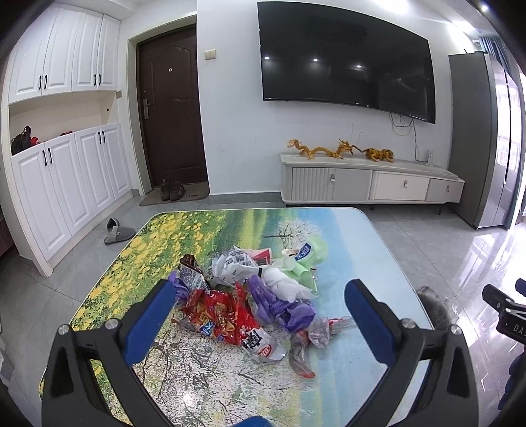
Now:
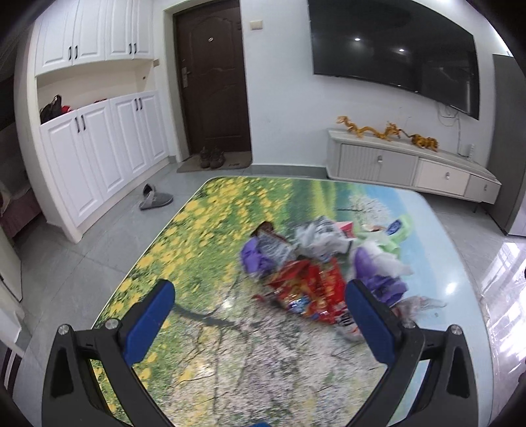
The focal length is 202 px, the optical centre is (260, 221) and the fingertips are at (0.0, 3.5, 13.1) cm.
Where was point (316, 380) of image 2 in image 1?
[223, 395]
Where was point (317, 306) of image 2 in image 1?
[222, 329]
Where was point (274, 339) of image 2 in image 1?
[189, 357]
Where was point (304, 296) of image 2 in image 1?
[209, 321]
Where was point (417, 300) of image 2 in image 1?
[323, 323]
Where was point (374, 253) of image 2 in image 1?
[275, 279]
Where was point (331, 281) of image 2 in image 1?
[236, 307]
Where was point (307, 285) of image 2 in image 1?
[207, 311]
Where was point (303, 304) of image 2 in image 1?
[209, 328]
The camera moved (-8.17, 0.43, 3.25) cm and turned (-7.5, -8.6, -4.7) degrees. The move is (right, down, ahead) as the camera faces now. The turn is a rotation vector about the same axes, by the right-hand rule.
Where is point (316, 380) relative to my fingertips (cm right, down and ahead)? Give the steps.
Same point in image 1: (223, 395)
Lens distortion: too large to triangulate
Depth ≈ 14.6 cm
Right of the camera ≈ 5.4 cm
Down from the camera ≈ 15.5 cm
Offset = (right, down, depth) − fingertips = (5.4, 15.5, 14.6) − (0.0, 3.5, 13.1) = (5.4, 12.0, 1.5) cm
Between the fingers? no
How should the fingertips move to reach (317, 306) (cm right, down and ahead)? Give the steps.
Same point in image 1: (222, 329)
Lens distortion: too large to triangulate
Depth ≈ 19.8 cm
Right of the camera ≈ 6.1 cm
Down from the camera ≈ 9.1 cm
Offset = (right, down, depth) − fingertips = (6.1, 9.1, 19.8) − (0.0, 3.5, 13.1) = (6.1, 5.6, 6.7) cm
Between the fingers? no
